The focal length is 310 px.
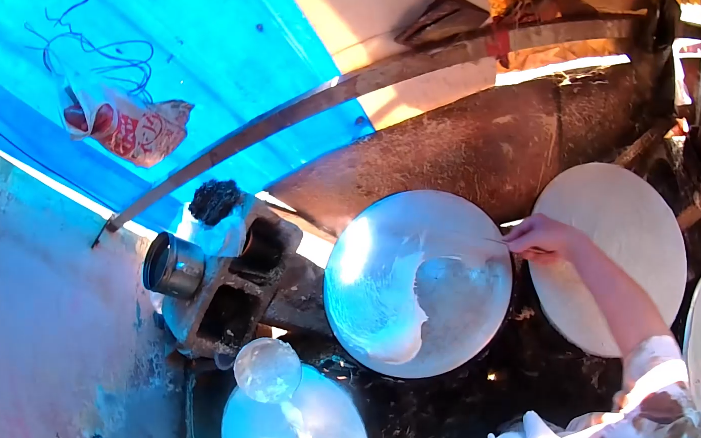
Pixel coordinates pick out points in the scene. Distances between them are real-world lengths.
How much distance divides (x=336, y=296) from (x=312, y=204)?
405 mm

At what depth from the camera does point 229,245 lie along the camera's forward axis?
2.014 feet

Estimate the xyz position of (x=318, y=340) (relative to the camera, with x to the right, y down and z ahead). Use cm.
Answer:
(-10.6, 40.9, 98.2)

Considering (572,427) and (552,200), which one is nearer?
(572,427)

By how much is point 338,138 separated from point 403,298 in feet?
1.385

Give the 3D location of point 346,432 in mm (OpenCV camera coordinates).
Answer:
(-4, 388, 468)

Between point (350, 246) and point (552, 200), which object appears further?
point (350, 246)

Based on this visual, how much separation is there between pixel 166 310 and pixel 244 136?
476mm

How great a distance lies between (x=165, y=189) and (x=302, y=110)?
48.8 cm

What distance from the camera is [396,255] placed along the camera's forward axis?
1.946ft

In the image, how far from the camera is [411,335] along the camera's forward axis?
0.518 meters

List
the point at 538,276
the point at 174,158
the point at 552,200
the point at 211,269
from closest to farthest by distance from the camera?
the point at 538,276
the point at 552,200
the point at 211,269
the point at 174,158

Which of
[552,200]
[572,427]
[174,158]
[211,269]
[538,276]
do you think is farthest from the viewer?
[174,158]

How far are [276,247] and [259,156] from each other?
239mm

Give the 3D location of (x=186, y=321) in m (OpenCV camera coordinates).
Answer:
(-0.373, 0.227, 0.603)

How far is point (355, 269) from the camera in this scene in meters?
0.623

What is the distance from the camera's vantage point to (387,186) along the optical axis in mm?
927

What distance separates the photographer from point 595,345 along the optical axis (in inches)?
14.82

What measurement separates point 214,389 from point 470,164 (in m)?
1.211

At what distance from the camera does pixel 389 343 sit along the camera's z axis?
0.529 meters

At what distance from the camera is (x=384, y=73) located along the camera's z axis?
1.754ft

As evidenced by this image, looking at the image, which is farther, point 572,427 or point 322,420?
point 322,420

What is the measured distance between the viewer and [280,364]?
421 mm
